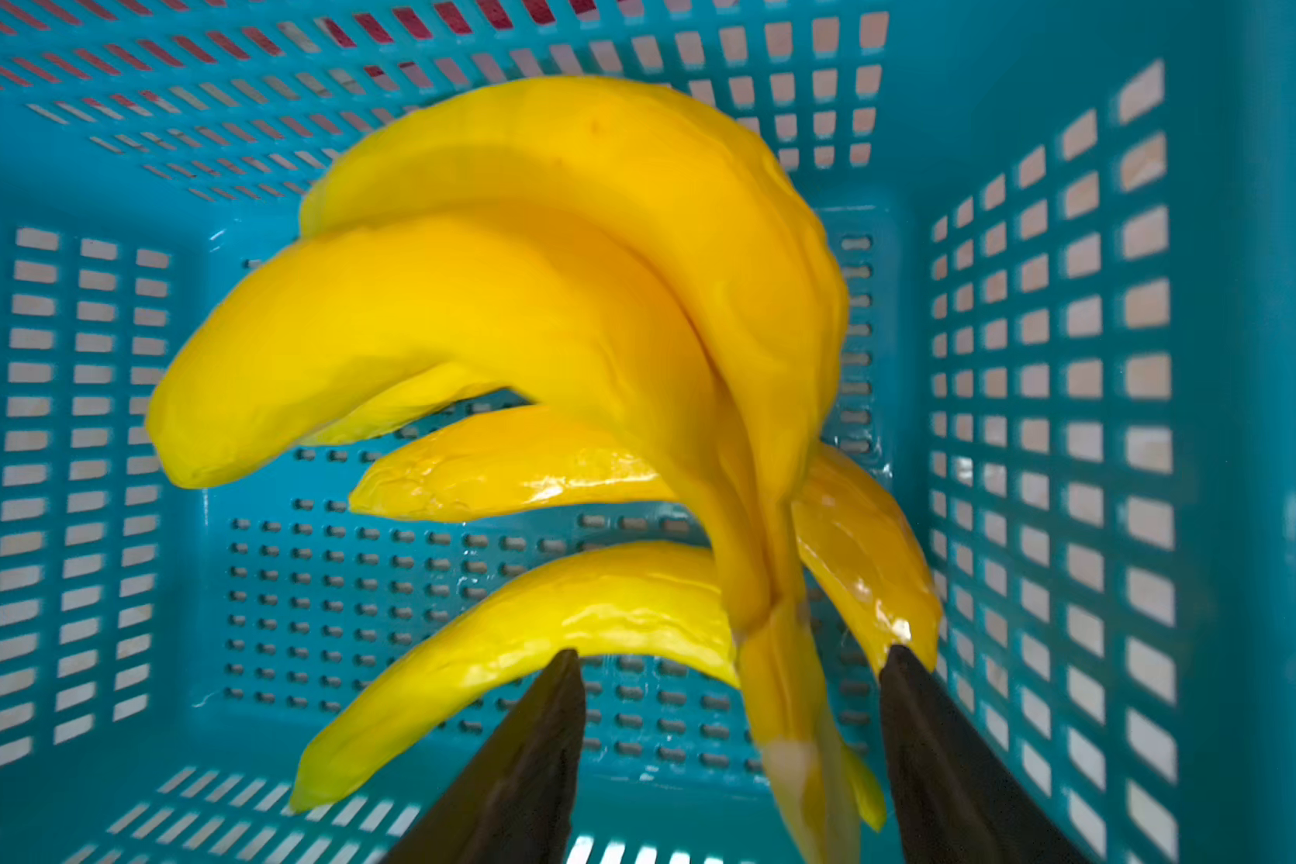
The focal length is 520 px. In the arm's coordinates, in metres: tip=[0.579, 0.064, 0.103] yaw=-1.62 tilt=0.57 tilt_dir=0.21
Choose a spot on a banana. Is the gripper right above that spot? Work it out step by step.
Banana: at (632, 597)
Going straight down, the gripper lands at: (737, 657)
Gap right in the image: about -0.041 m
Gap up in the image: about -0.007 m (as if seen from straight overhead; perspective puts the point's pixel above the landing spot)
Image right, in the arm's axes = (cos(yaw), sin(yaw)) = (cos(-1.62), sin(-1.62)) = (-0.049, -0.999)
Image up, in the arm's axes = (-sin(yaw), cos(yaw)) = (0.999, -0.049)
Move = gap right * image right + gap up * image up = -0.041 * (-0.049, -0.999) + (-0.007) * (0.999, -0.049) = (-0.005, 0.041) m
New position = tip + move = (0.579, 0.064) + (-0.005, 0.041) = (0.574, 0.105) m
Distance to move = sqrt((-0.005)^2 + 0.041^2) = 0.041 m
Lined up (within 0.02 m)? 0.041 >= 0.02, so no
